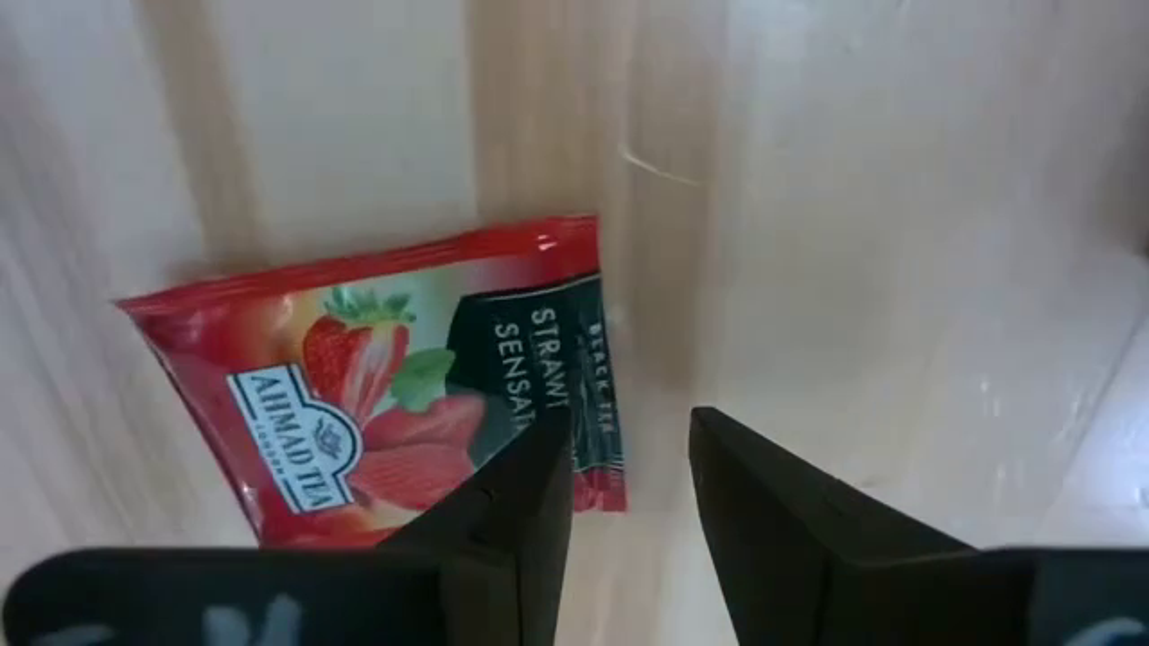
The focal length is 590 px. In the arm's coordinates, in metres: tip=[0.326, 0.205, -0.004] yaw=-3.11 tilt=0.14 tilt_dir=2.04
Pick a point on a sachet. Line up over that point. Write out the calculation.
Sachet: at (404, 422)
Going straight down, the gripper lands at: (628, 404)
Offset right in the image ≈ -0.042 m
Offset up in the image ≈ 0.001 m
Image right, in the arm's axes = (cos(yaw), sin(yaw)) = (cos(-3.11), sin(-3.11)) = (-1.000, -0.032)
Image up, in the arm's axes = (-sin(yaw), cos(yaw)) = (0.032, -1.000)
Move = offset right × image right + offset up × image up = -0.042 × (-1.000, -0.032) + 0.001 × (0.032, -1.000) = (0.042, 0.000) m
Target = tip + move = (0.326, 0.205) + (0.042, 0.000) = (0.368, 0.205) m
Length of the move = √(0.042² + 0.000²) = 0.042 m
Lined up to begin with (within 0.02 m)? 0.042 ≥ 0.02, so no
